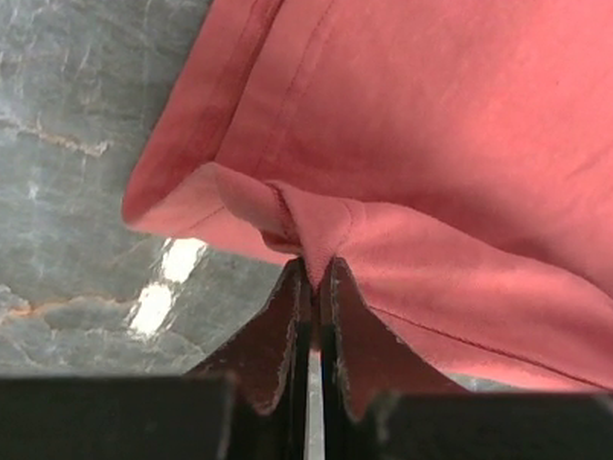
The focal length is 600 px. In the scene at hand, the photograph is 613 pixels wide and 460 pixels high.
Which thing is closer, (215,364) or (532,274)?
(215,364)

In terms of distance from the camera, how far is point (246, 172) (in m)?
0.220

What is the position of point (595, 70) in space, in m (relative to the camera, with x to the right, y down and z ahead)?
(0.122, -0.067, 0.245)

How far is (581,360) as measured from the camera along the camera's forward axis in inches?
12.60

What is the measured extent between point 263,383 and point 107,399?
4.4 cm

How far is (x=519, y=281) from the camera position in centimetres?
28.1

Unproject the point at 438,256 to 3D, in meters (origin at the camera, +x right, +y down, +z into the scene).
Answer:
(0.057, 0.011, 0.259)

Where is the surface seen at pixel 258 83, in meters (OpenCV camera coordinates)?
(-0.017, -0.051, 0.205)

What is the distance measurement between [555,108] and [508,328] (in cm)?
11.0

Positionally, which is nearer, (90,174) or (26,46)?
(26,46)

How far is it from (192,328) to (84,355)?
42 millimetres

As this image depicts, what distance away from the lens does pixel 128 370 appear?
243 millimetres

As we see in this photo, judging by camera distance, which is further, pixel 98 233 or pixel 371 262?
pixel 371 262

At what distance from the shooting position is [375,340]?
9.3cm

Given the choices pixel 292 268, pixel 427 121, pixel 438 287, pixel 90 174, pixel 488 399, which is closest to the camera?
pixel 488 399

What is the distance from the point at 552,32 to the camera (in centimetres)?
23.1

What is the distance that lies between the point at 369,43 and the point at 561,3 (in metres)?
0.082

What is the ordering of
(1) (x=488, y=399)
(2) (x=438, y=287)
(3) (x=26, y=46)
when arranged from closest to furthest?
1. (1) (x=488, y=399)
2. (3) (x=26, y=46)
3. (2) (x=438, y=287)

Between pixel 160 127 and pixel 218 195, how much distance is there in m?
0.030

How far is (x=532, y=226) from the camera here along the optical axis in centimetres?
27.4

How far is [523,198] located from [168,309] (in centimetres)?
16.0

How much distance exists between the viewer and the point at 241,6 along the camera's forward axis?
19.1 cm

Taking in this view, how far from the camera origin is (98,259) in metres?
0.217
